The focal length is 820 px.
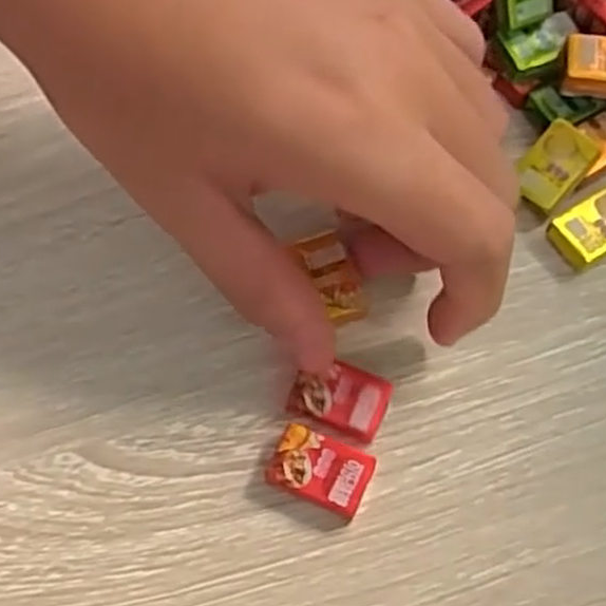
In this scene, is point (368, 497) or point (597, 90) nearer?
point (368, 497)

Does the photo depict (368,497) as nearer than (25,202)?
Yes

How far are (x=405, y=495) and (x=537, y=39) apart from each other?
0.150 metres

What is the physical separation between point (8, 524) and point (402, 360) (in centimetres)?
11.4

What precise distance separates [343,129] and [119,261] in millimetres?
98

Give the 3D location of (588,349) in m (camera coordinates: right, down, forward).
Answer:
(0.083, 0.014, 0.233)

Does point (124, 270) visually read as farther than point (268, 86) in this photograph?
Yes

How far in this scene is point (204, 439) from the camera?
0.732ft

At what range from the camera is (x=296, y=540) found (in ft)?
0.694

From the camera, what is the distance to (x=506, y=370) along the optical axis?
9.08 inches

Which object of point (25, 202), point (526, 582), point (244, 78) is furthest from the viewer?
point (25, 202)

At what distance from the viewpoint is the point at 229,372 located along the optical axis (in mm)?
231

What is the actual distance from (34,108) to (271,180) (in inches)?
4.77

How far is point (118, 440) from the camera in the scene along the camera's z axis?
0.731 ft

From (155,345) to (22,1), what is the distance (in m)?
0.096

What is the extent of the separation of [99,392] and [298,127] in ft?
0.331

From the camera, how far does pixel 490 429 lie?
22.4cm

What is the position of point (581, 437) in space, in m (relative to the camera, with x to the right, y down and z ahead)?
(0.077, 0.037, 0.222)

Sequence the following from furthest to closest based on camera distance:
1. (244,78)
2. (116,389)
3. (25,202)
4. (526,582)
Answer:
1. (25,202)
2. (116,389)
3. (526,582)
4. (244,78)

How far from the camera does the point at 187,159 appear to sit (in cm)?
18.3

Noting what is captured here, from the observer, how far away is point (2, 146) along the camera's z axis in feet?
0.864

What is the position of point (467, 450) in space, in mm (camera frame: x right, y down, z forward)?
(45, 40, 222)

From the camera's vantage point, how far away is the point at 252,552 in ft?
0.691
